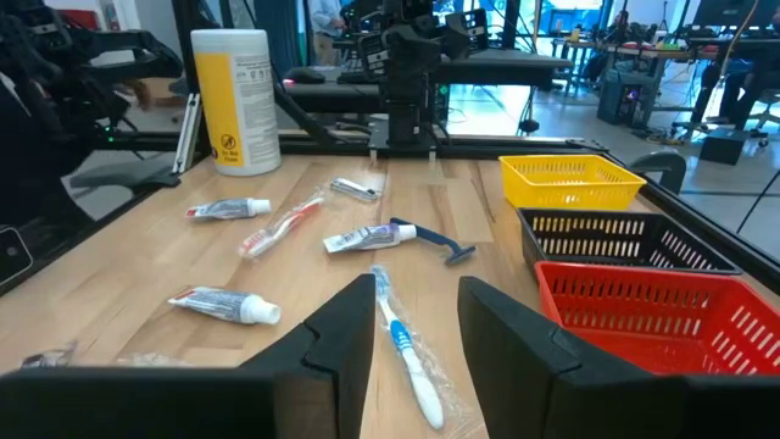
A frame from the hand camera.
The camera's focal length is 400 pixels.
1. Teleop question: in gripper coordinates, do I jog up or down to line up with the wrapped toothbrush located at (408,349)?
down
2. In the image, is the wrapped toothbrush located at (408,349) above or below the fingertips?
below
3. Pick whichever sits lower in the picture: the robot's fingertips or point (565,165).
the robot's fingertips
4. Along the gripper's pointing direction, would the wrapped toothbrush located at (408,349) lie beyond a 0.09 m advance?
yes
